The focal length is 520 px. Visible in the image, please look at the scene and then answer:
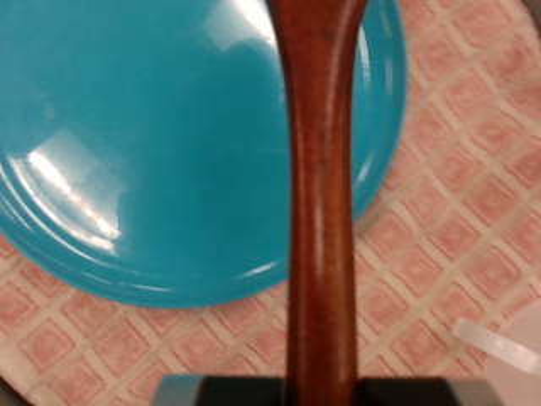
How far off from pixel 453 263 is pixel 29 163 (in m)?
0.177

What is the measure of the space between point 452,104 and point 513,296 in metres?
0.085

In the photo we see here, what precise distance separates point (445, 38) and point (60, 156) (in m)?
0.163

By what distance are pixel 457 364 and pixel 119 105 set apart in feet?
0.567

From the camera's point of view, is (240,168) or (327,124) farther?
(240,168)

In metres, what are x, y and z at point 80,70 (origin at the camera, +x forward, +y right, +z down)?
(0.204, -0.078, -0.052)

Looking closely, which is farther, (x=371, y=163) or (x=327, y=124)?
(x=371, y=163)

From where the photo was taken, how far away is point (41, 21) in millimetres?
202

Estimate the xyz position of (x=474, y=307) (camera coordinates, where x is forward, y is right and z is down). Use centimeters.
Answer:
(21.7, 8.1, 4.4)

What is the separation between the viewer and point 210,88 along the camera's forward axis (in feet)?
0.681

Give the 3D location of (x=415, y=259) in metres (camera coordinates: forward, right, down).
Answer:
(0.220, 0.058, 0.024)

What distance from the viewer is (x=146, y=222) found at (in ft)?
0.679

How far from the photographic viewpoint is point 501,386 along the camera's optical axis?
0.217 meters

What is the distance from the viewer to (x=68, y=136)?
204 millimetres

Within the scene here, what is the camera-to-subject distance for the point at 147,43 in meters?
0.205

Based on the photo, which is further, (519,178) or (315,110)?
(519,178)

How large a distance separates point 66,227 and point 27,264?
0.024 meters

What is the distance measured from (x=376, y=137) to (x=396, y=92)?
2.0cm

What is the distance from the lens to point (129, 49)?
205mm

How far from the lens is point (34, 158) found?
0.665ft

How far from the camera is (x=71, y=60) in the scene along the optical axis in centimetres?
20.3
